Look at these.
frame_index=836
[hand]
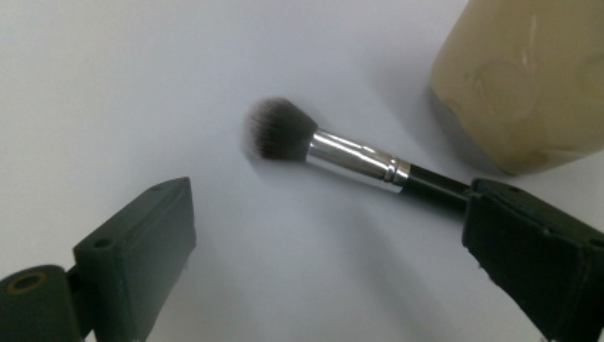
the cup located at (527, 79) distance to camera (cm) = 11.8
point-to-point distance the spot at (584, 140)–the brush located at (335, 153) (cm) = 9.9
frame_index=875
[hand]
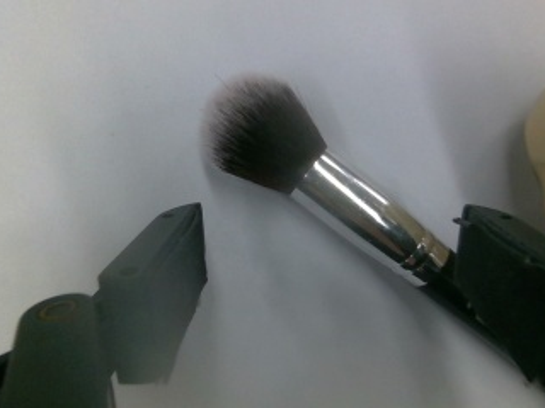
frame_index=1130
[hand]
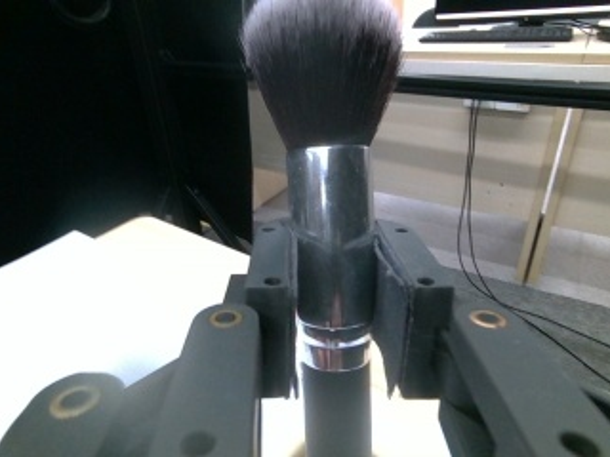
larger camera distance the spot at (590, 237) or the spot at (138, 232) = spot at (590, 237)
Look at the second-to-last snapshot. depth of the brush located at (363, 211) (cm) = 11.1
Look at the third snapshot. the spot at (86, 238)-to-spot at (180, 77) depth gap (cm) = 78.1
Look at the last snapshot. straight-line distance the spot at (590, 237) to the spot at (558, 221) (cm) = 16.2
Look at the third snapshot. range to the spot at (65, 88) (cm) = 119.1
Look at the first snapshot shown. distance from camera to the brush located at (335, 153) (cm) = 15.5
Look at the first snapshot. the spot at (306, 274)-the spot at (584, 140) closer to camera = spot at (584, 140)
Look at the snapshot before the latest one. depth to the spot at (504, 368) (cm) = 12.3
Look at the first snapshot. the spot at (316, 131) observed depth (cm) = 15.5
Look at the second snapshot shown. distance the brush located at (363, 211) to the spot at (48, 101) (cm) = 11.4
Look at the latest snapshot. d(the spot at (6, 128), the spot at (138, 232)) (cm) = 81.4
